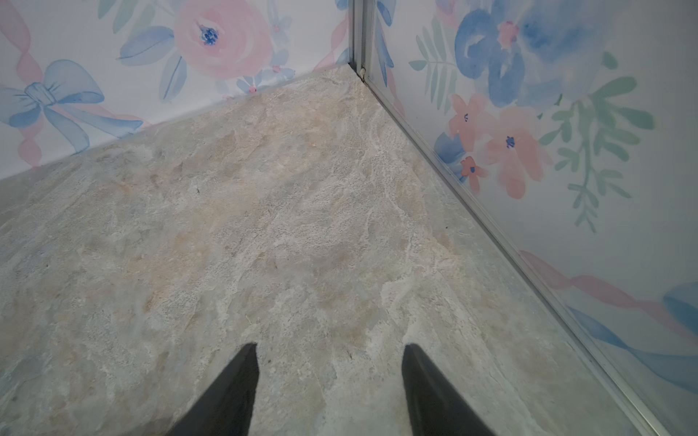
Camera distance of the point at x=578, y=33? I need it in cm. Approx. 19 cm.
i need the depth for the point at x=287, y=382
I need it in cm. Approx. 23 cm.
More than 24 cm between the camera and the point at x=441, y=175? Yes.
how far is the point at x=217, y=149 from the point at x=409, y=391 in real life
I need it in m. Approx. 0.39 m.
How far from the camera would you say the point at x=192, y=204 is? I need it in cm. Approx. 34 cm.
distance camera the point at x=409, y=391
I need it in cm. Approx. 9 cm.
